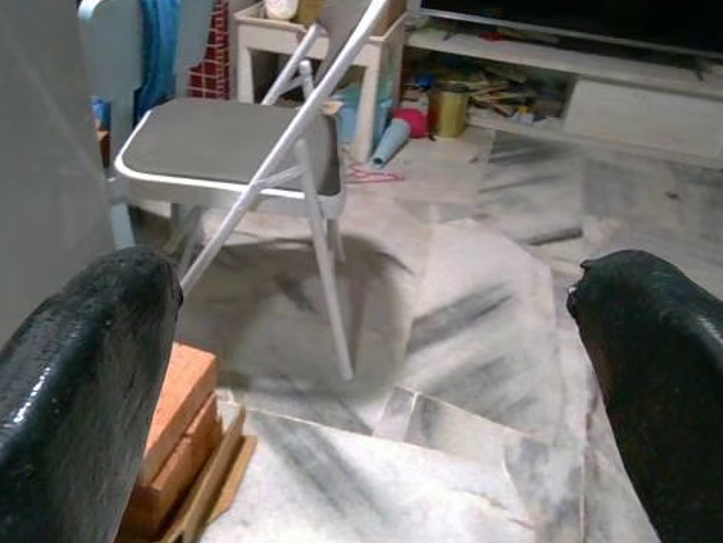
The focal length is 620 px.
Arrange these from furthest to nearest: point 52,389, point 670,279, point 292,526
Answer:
1. point 292,526
2. point 670,279
3. point 52,389

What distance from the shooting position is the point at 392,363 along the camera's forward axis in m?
1.237

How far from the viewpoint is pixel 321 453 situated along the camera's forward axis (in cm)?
104.7

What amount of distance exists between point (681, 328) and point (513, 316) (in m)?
1.359

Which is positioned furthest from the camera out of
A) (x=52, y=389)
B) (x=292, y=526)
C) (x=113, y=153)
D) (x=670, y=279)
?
(x=113, y=153)

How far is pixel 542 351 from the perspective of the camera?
1.315 m

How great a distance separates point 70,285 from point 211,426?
941 mm

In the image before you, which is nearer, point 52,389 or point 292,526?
point 52,389

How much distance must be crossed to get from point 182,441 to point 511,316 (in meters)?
0.804

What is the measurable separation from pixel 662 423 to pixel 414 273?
141.4 centimetres

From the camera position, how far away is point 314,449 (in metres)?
1.054

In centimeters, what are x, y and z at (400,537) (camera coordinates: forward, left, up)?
(94.6, -5.8, -40.3)

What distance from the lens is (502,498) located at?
1.022 m

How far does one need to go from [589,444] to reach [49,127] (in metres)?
1.008

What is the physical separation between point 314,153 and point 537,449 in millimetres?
658

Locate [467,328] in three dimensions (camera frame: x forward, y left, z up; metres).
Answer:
(1.348, -0.229, -0.124)

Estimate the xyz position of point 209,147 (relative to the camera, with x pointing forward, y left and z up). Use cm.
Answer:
(104.9, 26.5, 21.7)

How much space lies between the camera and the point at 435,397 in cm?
117.9

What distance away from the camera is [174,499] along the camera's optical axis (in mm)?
882

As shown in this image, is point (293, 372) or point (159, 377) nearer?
point (159, 377)

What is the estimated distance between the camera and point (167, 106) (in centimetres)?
116.5

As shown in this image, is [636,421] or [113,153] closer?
[636,421]

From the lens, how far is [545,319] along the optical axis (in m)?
1.407
